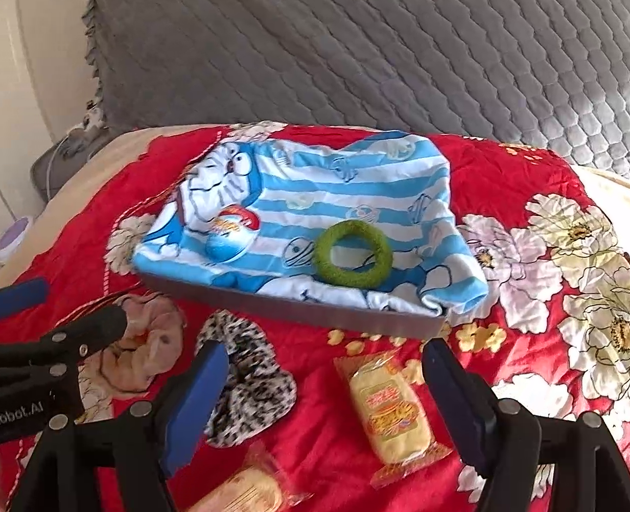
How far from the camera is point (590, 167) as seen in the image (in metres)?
0.471

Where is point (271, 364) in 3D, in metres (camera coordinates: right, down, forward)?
(-0.034, 0.082, 0.227)

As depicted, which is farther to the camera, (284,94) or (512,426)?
(284,94)

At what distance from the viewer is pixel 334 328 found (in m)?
0.264

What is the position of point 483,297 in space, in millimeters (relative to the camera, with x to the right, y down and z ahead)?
(123, 31, 206)

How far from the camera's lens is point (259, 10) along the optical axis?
0.465 metres

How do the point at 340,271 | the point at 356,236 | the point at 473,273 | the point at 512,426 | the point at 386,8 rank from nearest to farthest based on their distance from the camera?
the point at 512,426 → the point at 473,273 → the point at 340,271 → the point at 356,236 → the point at 386,8

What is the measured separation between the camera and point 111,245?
35.5cm

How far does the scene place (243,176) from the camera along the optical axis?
402 mm

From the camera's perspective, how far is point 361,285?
264 millimetres

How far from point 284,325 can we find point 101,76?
0.847m

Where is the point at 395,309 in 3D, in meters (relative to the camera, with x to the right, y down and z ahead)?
(0.060, 0.040, 0.225)

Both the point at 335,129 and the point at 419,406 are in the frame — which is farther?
the point at 335,129

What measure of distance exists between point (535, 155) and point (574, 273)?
257mm

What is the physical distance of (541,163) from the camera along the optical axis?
0.384 metres

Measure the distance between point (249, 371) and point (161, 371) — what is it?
77 mm

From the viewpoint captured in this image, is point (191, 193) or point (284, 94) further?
point (284, 94)

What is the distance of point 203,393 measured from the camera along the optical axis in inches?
3.51

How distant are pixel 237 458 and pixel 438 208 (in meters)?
0.273

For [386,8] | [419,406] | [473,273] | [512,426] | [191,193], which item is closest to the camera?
[512,426]

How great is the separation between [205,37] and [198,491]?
2.395 feet

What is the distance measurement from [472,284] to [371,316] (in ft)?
0.263

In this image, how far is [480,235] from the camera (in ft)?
1.015
